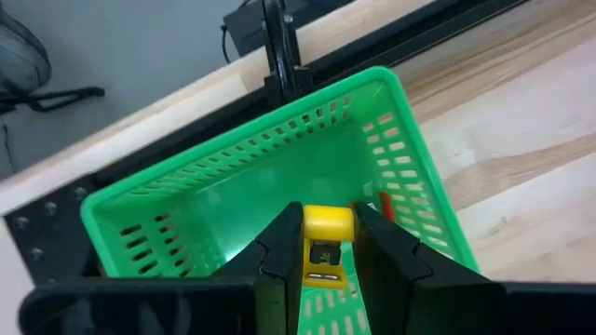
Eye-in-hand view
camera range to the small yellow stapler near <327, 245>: 10.2 cm
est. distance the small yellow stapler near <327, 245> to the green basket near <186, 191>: 11.1 cm
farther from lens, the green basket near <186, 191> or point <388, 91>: The green basket near <186, 191>
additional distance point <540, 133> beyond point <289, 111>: 4.7 cm
